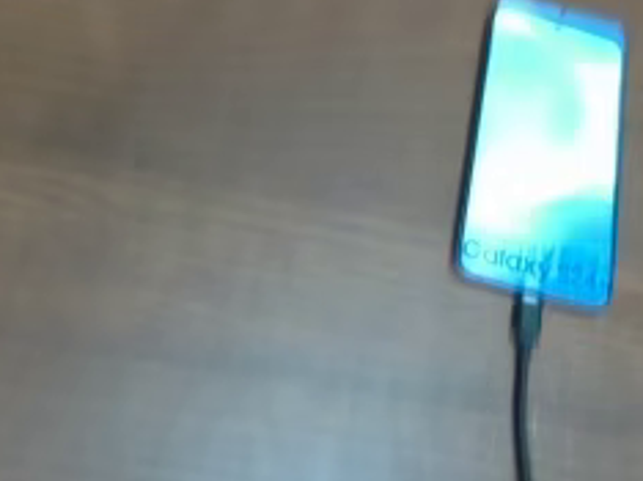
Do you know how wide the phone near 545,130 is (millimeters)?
77
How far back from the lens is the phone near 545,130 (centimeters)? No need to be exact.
45
